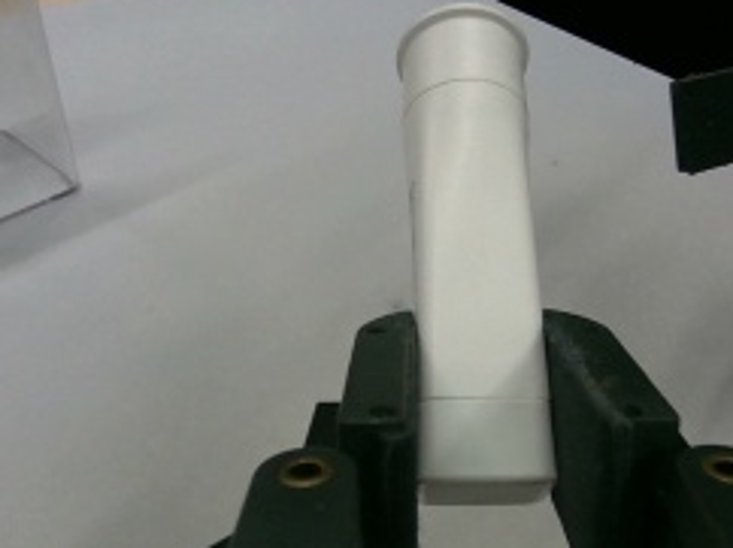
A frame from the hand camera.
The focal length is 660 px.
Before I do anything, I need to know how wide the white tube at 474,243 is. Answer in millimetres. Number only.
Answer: 18
